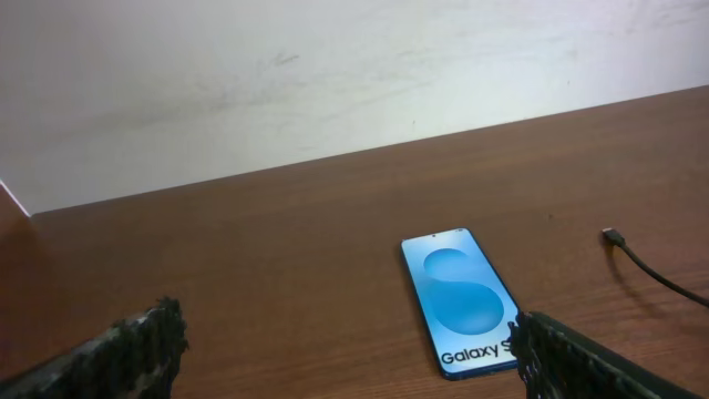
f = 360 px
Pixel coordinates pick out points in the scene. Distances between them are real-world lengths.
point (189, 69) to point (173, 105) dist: 7 centimeters
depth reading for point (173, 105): 56 centimeters
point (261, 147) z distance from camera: 61 centimeters
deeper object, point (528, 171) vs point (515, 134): Point (515, 134)
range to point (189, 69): 53 centimeters
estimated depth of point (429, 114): 60 centimeters
